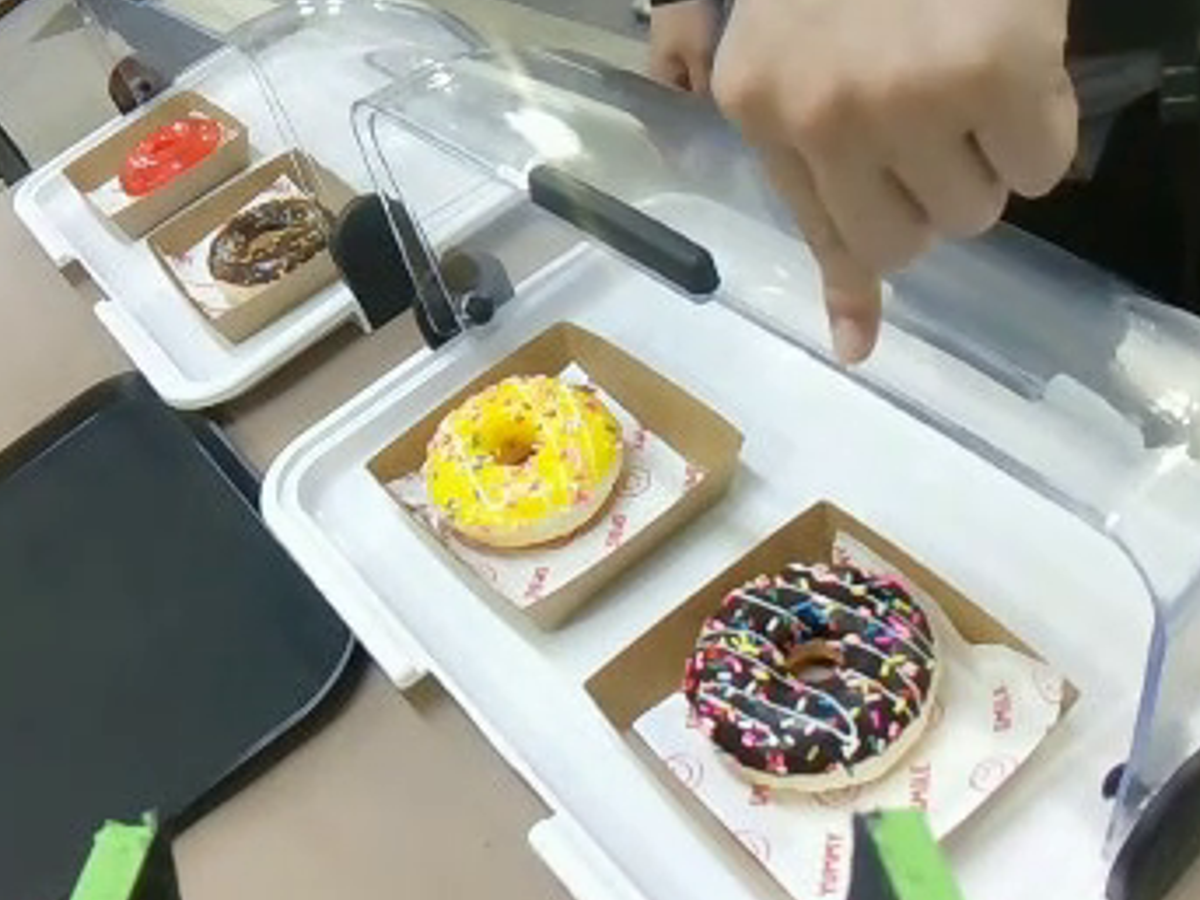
**Is the breadth of the donut at pixel (806, 681) smaller than 2 inches?
Options: No | Yes**
No

**Which is closer: the black tray at pixel (85, 639), the donut at pixel (806, 681)?
Options: the black tray | the donut**
the donut

**How far is the small brown cardboard holder at pixel (638, 390) from where the picture was taken?
Options: 47.6 inches | 23.6 inches | 11.7 inches | 96.0 inches**
23.6 inches

